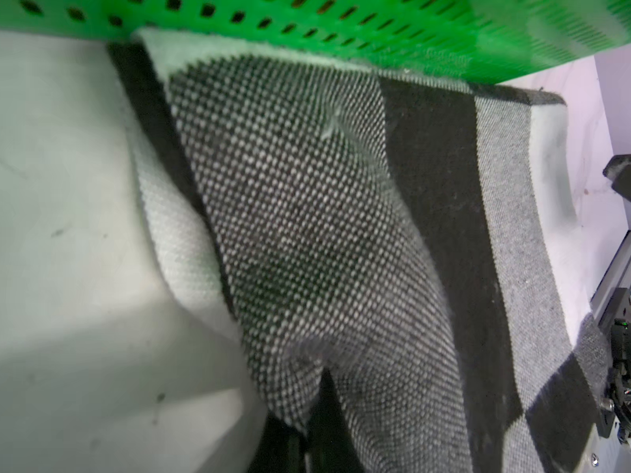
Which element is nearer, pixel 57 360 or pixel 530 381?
pixel 57 360

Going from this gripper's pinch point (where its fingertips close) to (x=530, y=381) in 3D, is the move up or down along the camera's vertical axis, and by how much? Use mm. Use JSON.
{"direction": "down", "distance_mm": 34}

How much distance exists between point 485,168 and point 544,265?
0.097 meters

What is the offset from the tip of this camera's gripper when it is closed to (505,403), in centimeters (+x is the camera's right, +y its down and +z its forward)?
(10.4, 3.5, 4.9)

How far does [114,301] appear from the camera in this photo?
0.074 m

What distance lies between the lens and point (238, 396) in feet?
0.296

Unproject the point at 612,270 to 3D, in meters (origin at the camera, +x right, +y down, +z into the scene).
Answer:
(0.386, 0.042, 0.351)

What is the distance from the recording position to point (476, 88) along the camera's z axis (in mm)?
150

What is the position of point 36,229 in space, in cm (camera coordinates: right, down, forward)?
(-7.2, -0.2, 6.7)

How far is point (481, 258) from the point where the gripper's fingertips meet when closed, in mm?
110

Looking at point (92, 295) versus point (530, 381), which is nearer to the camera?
point (92, 295)

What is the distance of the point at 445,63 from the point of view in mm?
117

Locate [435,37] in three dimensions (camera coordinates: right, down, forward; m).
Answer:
(0.043, -0.067, 0.094)

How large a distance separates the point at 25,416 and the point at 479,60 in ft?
0.632

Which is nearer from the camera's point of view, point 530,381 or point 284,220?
point 284,220

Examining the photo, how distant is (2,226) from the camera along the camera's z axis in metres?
0.063

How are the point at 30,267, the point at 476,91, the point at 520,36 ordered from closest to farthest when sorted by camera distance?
the point at 30,267
the point at 520,36
the point at 476,91

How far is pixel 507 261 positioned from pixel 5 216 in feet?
0.706

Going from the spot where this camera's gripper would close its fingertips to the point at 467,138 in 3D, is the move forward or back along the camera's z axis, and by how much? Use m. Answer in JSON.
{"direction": "forward", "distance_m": 0.046}

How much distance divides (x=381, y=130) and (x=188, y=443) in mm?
120

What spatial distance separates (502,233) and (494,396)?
84mm

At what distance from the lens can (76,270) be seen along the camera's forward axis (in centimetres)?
7.0

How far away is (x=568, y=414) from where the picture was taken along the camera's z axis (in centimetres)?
19.6

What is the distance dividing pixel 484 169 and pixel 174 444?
18.2 centimetres

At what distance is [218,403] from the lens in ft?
0.284

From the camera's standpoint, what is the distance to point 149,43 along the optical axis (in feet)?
0.212

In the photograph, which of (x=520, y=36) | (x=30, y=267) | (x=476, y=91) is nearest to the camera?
(x=30, y=267)
